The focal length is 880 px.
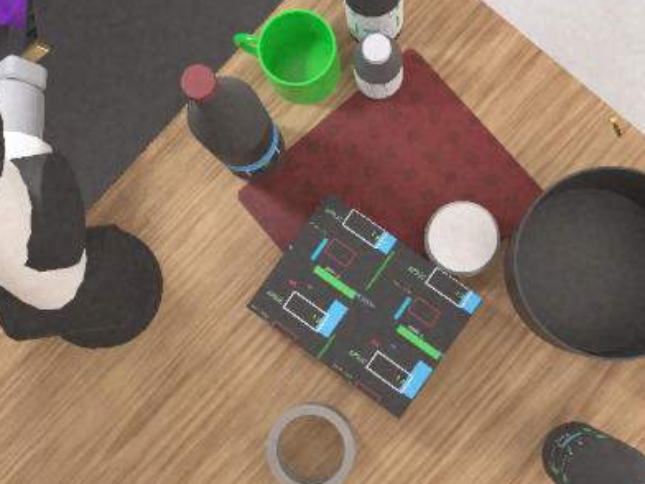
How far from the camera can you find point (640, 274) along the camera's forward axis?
39.62 inches

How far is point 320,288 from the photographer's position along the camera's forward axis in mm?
985

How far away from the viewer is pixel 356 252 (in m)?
0.985

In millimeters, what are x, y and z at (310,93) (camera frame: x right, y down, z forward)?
(-15, -173, 1018)

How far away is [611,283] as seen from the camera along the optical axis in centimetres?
100.8

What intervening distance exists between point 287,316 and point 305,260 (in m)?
0.065

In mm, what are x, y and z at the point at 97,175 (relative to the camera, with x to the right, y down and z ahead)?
(-422, -125, 1655)

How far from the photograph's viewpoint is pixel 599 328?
3.296ft

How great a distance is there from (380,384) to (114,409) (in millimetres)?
323

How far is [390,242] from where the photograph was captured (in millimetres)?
983

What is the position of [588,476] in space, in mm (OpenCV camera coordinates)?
(238, 210, 800)

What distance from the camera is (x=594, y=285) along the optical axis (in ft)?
3.312

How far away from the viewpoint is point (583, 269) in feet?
3.322

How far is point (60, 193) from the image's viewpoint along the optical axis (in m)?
0.814
